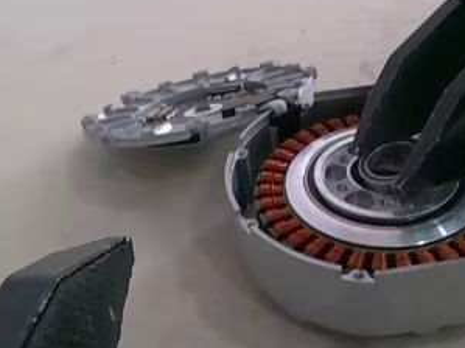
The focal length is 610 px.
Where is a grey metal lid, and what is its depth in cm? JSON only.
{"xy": [188, 111], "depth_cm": 23.5}
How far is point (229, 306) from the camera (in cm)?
18.2
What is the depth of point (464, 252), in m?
0.160
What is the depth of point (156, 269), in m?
0.196
